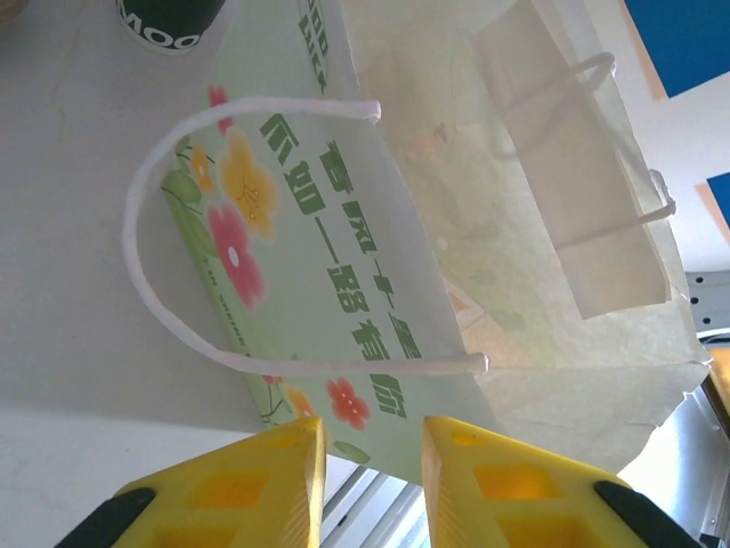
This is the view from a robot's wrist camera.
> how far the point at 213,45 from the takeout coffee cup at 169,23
Straight line: 6.6 centimetres.
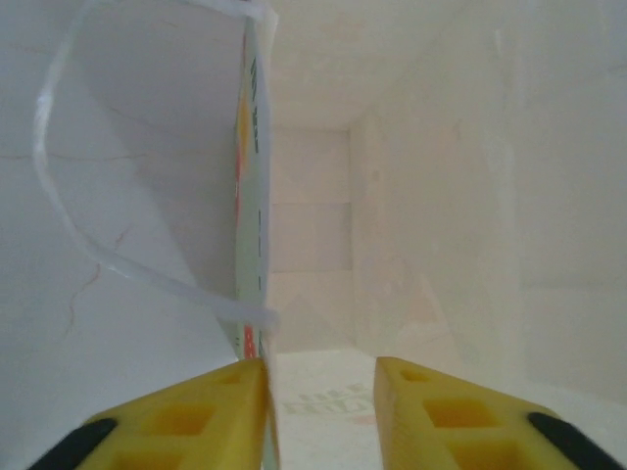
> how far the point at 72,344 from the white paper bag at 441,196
Straight line: 29.8 centimetres.
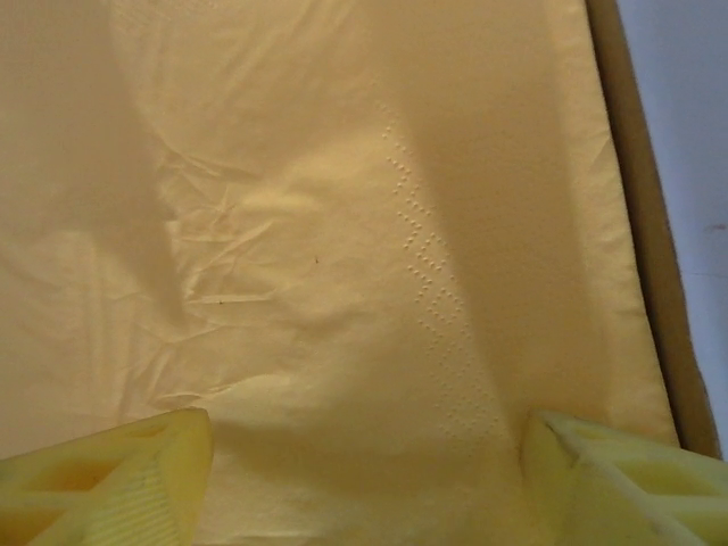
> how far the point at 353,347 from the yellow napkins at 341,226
Straight line: 2.6 centimetres.
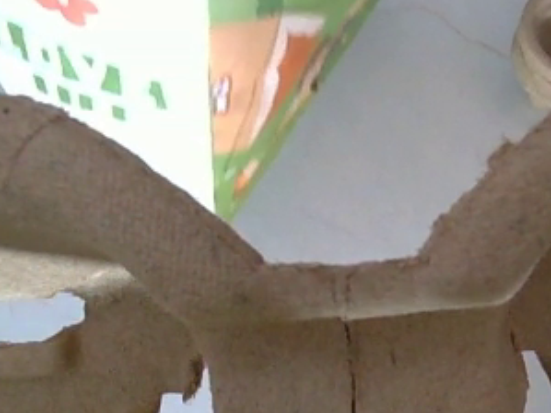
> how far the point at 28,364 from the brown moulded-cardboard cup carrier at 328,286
Straight line: 5.2 centimetres.
